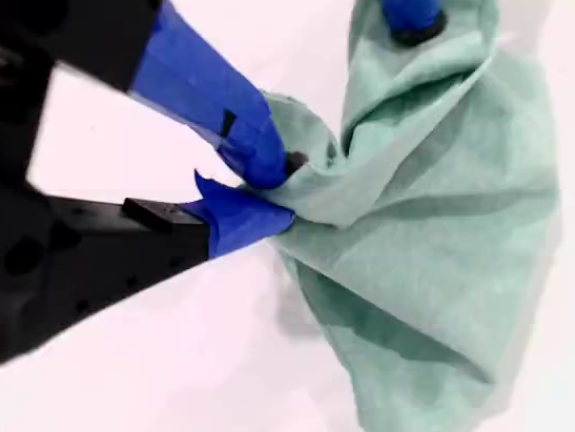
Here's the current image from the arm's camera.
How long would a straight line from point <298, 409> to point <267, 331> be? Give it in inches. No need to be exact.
about 2in
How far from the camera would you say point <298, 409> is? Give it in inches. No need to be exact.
about 9in
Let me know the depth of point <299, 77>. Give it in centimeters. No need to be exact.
about 33cm
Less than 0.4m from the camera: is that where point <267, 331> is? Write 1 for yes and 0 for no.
1
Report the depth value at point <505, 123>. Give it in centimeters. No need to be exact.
about 18cm
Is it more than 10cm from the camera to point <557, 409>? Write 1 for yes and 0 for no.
1
